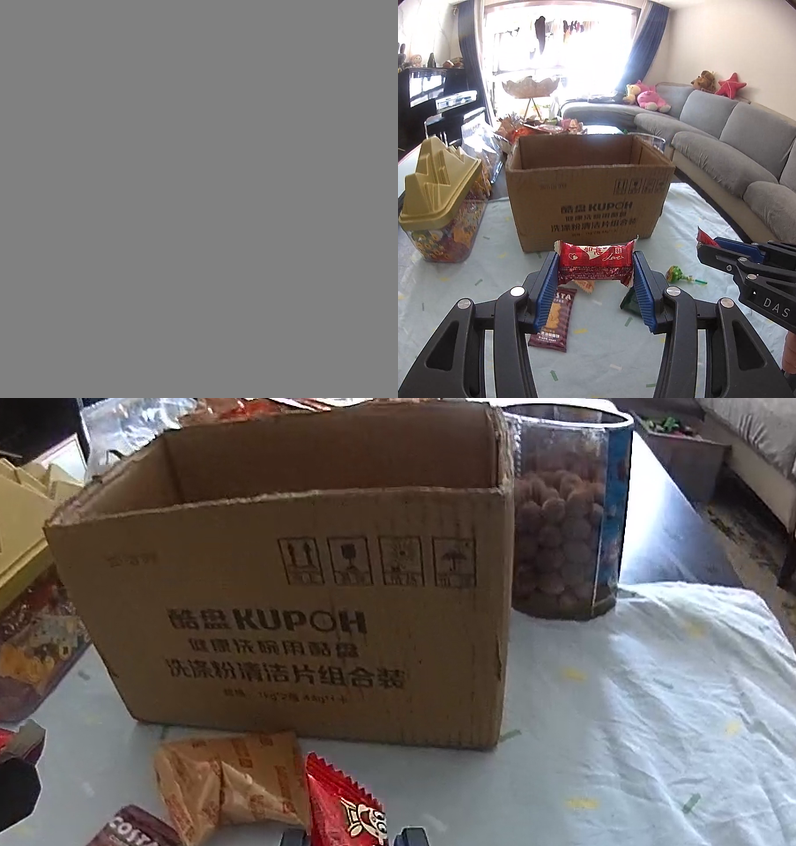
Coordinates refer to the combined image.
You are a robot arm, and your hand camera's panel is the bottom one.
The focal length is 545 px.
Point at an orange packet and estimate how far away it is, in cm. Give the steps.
Position in the image: (230, 784)
Edge pixels: (222, 735), (239, 825)
Apparent span = sqrt((239 - 222)^2 + (825 - 735)^2) = 92 px
Physical span ≈ 4.7 cm
Distance from the camera = focal length * physical span / apparent span = 545 * 4.7 / 92 = 27.8 cm
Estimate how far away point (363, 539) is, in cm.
20.8
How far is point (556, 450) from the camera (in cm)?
29.0
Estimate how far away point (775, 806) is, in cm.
22.4
